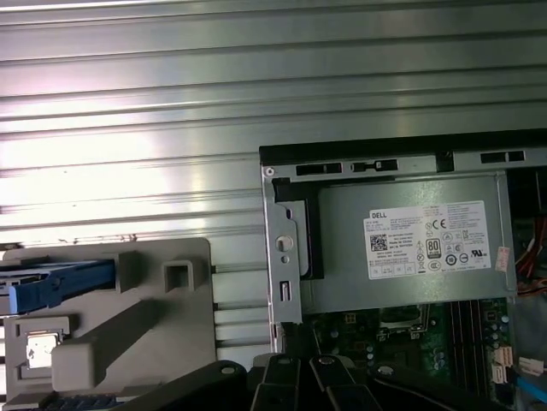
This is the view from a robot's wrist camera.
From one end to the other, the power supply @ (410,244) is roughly 120 mm.
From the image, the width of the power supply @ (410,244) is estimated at 78 mm.
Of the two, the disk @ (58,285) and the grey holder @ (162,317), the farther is the grey holder.
